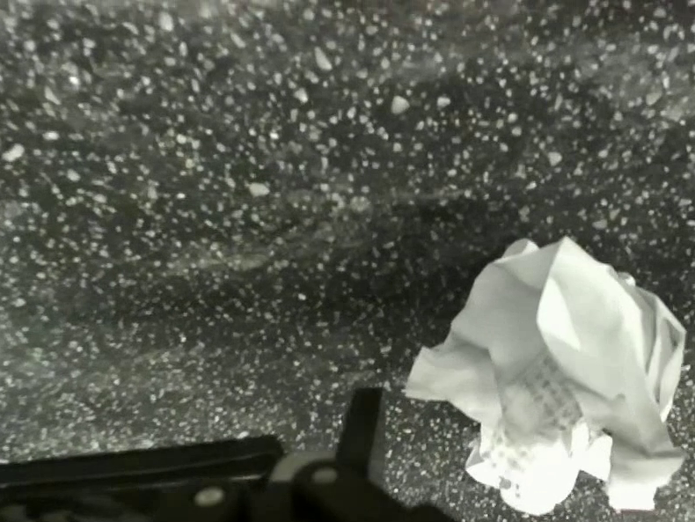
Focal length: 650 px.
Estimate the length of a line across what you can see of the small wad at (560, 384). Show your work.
Actual span ≈ 7.0 cm
Edge pixels: (462, 309), (674, 471)
Span in the image = √((674 - 462)² + (471 - 309)²) = 267 px
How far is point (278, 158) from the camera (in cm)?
17.2
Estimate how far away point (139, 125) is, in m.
0.166
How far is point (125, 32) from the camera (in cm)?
15.0
